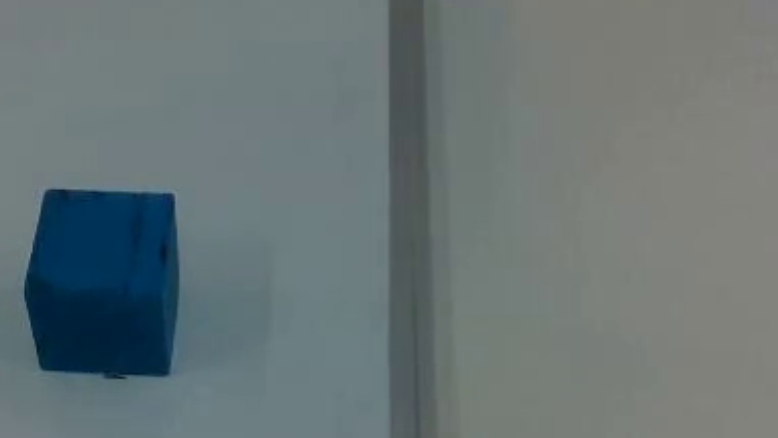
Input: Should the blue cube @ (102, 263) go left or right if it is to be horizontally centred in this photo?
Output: right
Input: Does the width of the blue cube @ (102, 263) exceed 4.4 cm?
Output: yes
